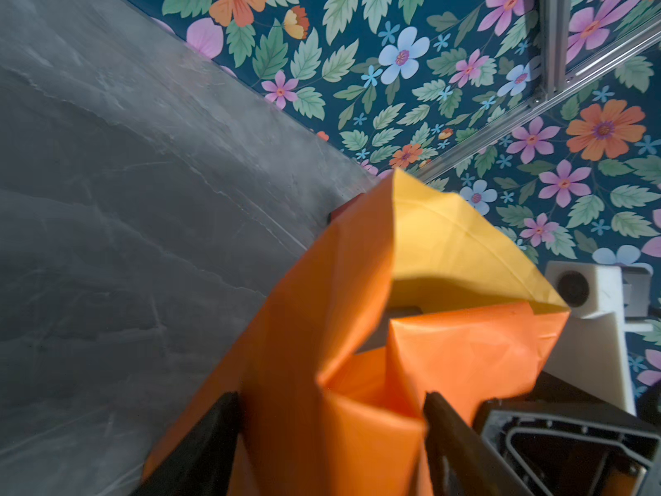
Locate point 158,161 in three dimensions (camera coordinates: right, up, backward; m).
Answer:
(-0.146, 0.068, -0.240)

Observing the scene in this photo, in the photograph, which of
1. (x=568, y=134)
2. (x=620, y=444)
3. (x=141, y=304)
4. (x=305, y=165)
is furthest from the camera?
(x=568, y=134)

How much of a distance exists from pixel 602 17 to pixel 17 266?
32.71 inches

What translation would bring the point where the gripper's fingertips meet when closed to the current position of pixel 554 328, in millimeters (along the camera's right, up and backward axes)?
(104, 17, -35)

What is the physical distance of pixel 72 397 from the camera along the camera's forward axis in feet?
0.477

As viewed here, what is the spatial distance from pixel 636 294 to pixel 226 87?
0.428m

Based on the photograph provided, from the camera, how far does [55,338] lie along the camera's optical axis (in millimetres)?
150

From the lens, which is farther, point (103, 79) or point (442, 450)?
point (103, 79)

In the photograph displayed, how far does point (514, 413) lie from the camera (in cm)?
11.5

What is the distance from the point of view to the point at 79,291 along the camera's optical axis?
16.5 cm

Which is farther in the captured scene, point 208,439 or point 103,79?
point 103,79

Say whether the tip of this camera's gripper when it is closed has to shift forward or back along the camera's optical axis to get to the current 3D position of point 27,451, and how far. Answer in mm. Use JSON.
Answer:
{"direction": "forward", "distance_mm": 34}

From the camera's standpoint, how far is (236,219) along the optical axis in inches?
11.03

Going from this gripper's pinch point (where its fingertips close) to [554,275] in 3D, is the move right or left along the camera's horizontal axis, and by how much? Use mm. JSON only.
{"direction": "right", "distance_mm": 148}

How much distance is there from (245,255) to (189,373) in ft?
0.357

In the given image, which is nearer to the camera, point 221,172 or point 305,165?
point 221,172

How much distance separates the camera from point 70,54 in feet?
0.722

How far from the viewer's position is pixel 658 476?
126 mm

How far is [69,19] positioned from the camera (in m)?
0.231

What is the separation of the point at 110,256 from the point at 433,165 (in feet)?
2.491

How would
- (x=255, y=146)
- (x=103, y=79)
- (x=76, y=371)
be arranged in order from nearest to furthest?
(x=76, y=371), (x=103, y=79), (x=255, y=146)

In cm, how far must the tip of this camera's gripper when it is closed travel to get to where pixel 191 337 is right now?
14.9

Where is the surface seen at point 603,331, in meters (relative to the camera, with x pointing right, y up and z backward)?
(0.164, -0.047, -0.163)

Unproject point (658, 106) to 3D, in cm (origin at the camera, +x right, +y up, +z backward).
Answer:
(62.7, 25.3, -52.5)

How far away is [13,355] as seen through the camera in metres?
0.136

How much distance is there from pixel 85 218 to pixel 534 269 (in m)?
0.265

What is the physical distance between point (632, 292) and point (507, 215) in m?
0.570
